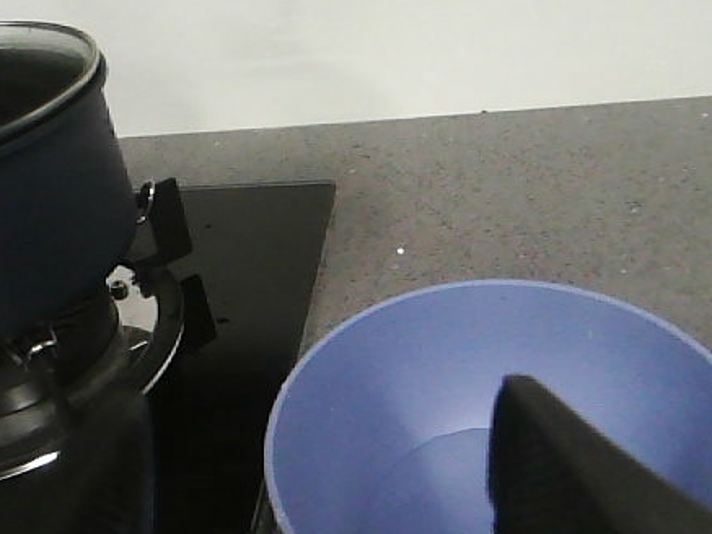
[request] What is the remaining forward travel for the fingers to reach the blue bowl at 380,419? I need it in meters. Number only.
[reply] 0.170
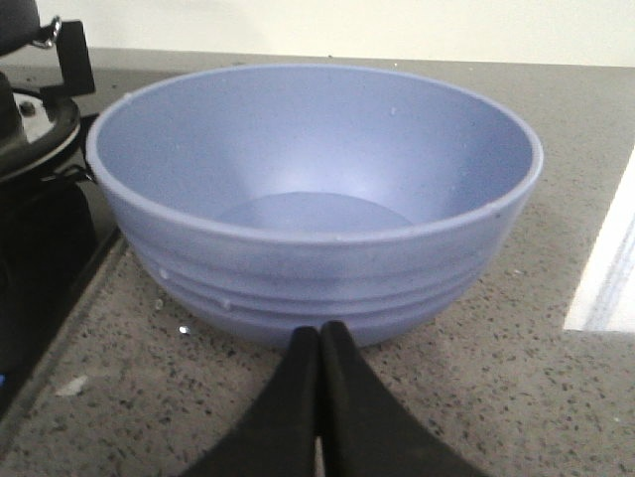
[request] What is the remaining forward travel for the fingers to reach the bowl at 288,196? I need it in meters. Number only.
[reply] 0.141
